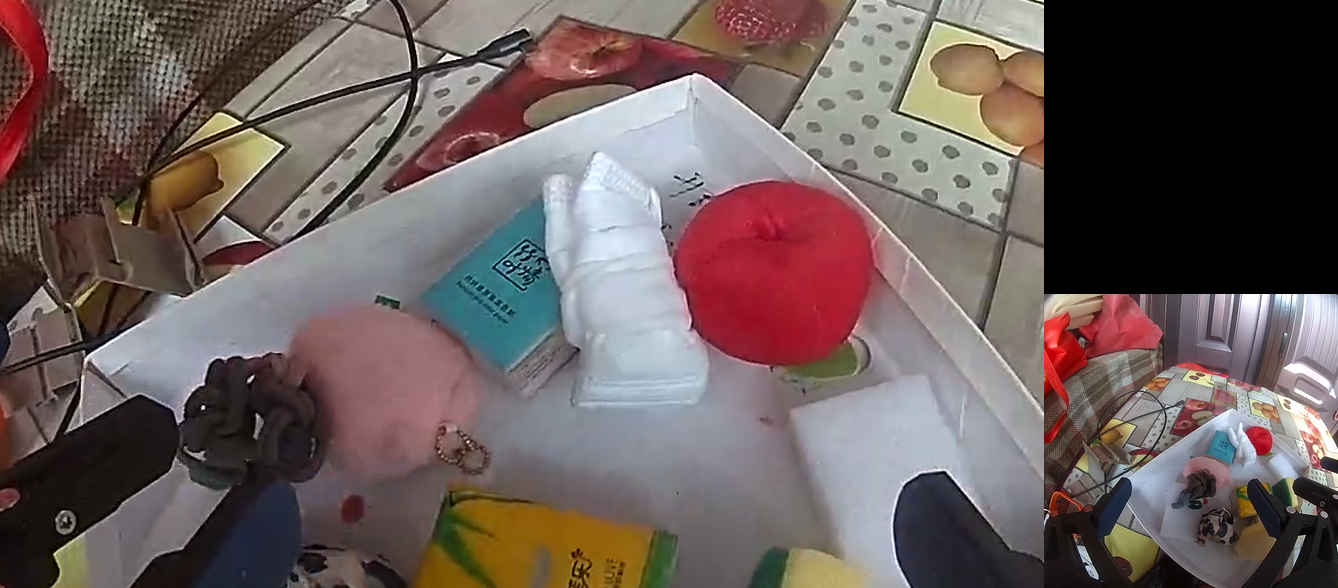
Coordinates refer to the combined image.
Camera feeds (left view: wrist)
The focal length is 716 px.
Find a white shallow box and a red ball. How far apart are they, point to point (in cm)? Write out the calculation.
White shallow box: pixel (976, 343), depth ~ 21.2 cm
Red ball: pixel (774, 268), depth ~ 22.6 cm
Gap in the image plane ~ 7.3 cm
Depth gap = 22.6 - 21.2 = 1.4 cm
Distance = sqrt(gap in the image plane**2 + depth gap**2) = sqrt(7.3**2 + 1.4**2) = 7.4 cm
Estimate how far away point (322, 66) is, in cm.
42.0
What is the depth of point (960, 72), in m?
0.354
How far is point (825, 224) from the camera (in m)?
0.234
